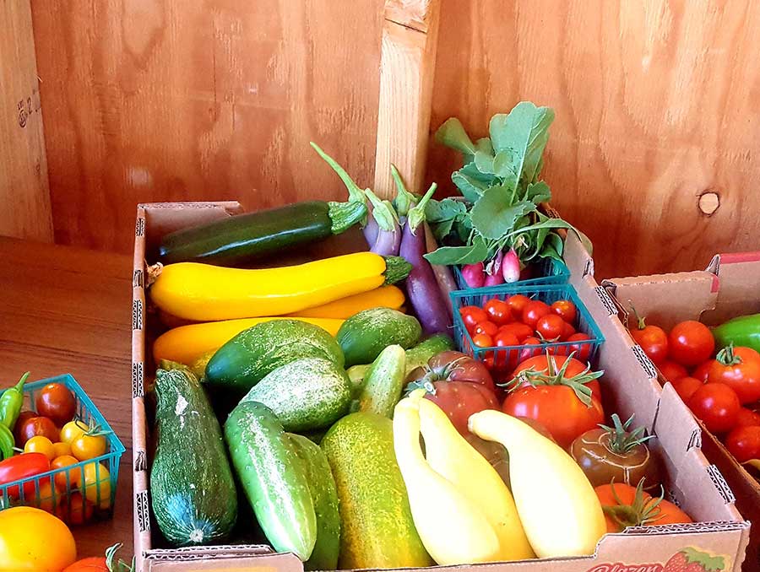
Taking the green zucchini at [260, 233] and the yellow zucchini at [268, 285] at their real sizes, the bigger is the yellow zucchini.
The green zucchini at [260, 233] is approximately 3.9 centimetres in width.
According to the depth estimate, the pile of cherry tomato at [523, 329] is 105.5 centimetres from the camera.
